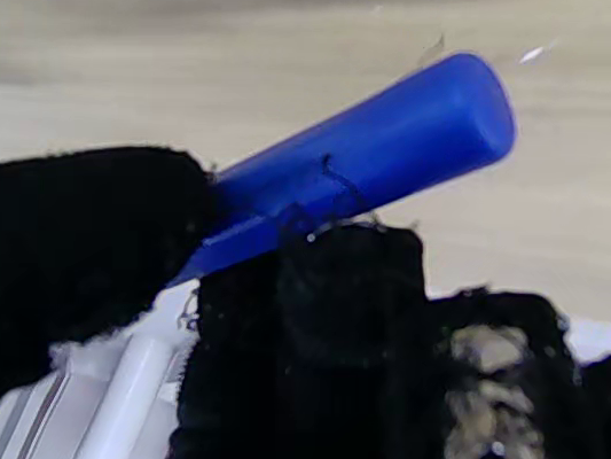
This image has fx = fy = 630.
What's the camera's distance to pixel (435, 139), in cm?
8.7 cm
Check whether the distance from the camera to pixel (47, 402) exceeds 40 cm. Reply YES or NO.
YES
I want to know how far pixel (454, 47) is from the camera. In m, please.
0.159 m
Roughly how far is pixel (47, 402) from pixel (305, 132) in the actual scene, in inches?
26.5 in
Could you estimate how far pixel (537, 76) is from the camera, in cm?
16.1 cm
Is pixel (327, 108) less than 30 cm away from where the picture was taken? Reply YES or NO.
YES
